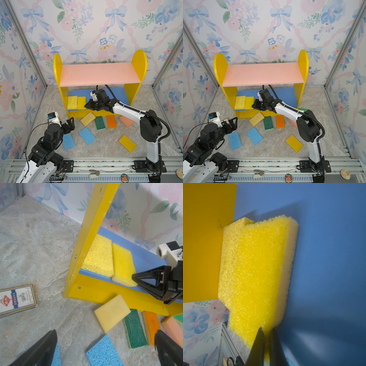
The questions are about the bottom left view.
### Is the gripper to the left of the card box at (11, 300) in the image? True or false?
false

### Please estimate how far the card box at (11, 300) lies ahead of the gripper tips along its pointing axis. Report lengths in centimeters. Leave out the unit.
13.0

